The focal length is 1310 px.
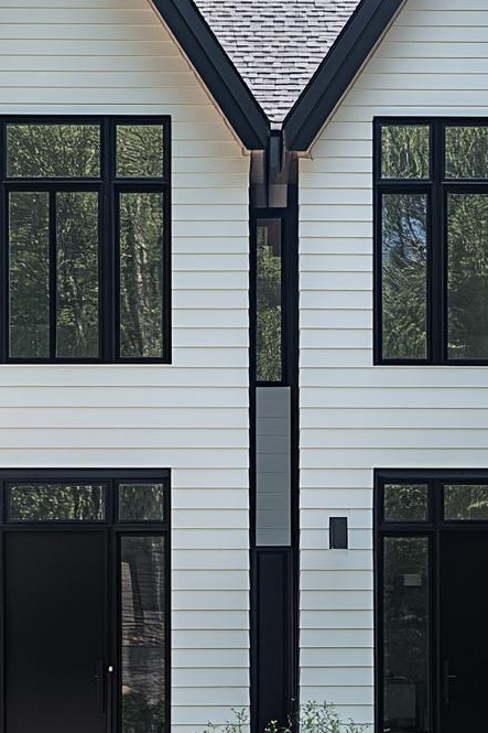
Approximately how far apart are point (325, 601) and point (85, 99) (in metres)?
5.01

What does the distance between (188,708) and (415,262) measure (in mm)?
4460

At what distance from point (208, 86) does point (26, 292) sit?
2.47m

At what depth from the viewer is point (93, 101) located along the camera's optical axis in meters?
11.8

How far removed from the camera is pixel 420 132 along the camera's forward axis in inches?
468

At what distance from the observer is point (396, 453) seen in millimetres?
11755

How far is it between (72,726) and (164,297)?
3.90 meters

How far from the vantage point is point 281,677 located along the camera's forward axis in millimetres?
12369

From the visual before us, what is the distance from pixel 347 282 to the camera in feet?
38.6

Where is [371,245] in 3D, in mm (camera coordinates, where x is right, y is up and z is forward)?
(1161, 1101, 11795)

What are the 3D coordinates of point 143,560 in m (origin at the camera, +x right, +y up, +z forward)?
(-0.90, -1.73, 11.78)

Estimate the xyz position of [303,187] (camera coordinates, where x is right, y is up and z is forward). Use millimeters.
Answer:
(539, 1616, 11761)

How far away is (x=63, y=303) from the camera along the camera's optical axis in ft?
38.7

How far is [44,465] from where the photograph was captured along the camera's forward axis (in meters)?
11.8

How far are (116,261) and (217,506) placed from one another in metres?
2.39

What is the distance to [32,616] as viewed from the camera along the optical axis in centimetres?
1172

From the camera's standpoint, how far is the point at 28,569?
11736mm

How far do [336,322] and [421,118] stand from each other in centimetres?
203
